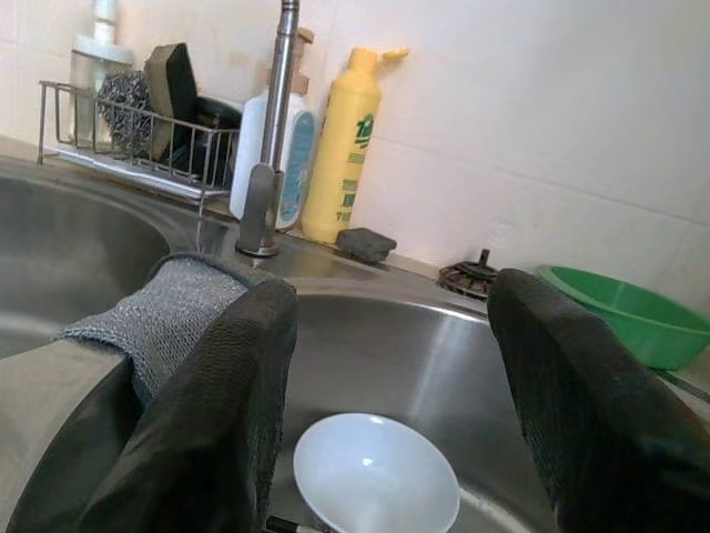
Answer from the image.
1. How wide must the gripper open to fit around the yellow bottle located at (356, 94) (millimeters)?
Probably around 47 millimeters.
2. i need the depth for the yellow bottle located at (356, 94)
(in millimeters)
I'd say 439 millimeters.
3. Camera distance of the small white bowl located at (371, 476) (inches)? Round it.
14 inches, roughly.
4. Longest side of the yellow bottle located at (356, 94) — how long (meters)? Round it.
I'd put the yellow bottle located at (356, 94) at 0.20 meters.
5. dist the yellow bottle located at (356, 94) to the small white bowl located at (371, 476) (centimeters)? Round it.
I get 35 centimeters.
